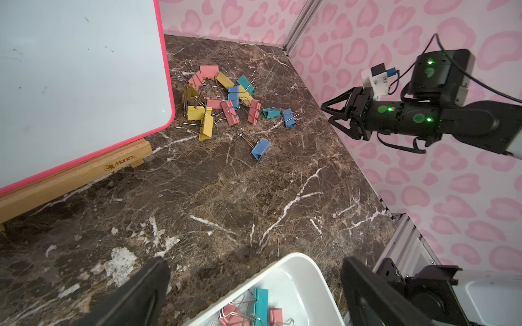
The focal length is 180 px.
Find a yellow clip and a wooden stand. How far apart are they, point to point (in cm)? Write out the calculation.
Yellow clip: at (207, 122), depth ≈ 36.6 cm
Wooden stand: at (46, 189), depth ≈ 19.4 cm
Difference across the image ≈ 16.2 cm
Depth difference = 36.6 − 19.4 = 17.2 cm
Straight-line distance = √(difference across the image² + depth difference²) = √(16.2² + 17.2²) = 23.6 cm
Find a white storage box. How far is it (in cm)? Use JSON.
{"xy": [292, 279], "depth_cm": 32.5}
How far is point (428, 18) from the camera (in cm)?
45.4
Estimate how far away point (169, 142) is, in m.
0.338
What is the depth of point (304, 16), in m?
0.660
